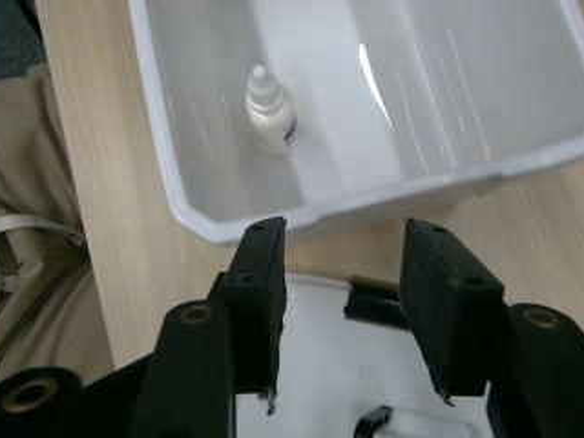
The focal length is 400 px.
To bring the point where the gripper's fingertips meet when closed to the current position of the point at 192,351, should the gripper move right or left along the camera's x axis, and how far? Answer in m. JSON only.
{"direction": "left", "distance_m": 0.028}

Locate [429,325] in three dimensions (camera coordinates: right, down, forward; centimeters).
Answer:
(2.9, 2.2, 8.2)

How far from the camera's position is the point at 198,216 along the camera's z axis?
14.6 cm

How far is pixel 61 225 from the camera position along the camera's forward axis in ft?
1.310

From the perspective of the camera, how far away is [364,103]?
290mm

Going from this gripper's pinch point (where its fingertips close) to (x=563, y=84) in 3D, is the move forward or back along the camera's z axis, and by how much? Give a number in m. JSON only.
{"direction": "forward", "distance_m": 0.056}

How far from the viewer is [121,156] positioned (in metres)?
0.293

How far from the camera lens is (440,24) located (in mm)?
274

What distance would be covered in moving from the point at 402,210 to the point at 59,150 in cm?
33.6

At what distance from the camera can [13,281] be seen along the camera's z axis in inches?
14.76

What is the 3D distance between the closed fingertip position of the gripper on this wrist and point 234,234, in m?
0.049

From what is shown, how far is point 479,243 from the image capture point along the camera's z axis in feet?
0.893

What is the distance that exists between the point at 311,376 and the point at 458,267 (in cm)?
18.0

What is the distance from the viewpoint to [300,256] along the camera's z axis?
274mm

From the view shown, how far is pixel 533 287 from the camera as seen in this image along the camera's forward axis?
0.265 m

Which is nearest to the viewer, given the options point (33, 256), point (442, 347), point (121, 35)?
point (442, 347)

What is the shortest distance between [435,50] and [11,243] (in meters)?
0.396

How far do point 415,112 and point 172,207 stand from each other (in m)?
0.208

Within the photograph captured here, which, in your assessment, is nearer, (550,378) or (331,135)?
(550,378)

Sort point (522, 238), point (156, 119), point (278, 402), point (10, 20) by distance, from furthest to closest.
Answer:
point (10, 20) → point (522, 238) → point (278, 402) → point (156, 119)

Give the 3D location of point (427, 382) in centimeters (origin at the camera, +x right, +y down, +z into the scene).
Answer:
(8.0, 9.6, 23.0)

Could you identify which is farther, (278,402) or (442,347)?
(278,402)

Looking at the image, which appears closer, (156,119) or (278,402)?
(156,119)

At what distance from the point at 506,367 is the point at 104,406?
6.4cm

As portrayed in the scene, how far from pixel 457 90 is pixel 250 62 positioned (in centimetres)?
15.1

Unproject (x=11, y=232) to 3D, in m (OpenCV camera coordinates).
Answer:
(-0.252, 0.012, 0.363)

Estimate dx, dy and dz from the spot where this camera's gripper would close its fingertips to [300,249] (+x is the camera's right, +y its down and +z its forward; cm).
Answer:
(-0.6, 1.4, 16.3)
